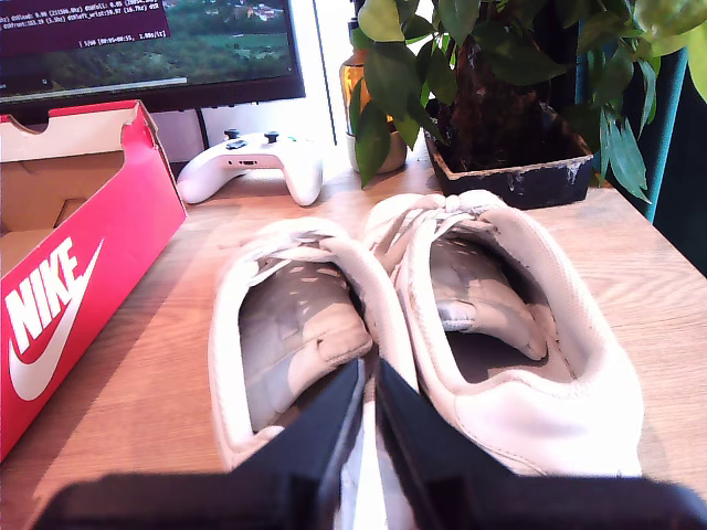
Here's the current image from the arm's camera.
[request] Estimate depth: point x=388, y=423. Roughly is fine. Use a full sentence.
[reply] Measured from the camera, point x=388, y=423 is 4in away.
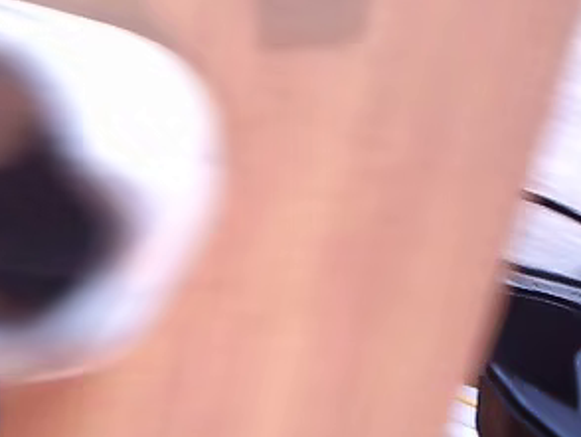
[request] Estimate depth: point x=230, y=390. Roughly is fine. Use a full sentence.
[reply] Measured from the camera, point x=230, y=390 is 10in away.
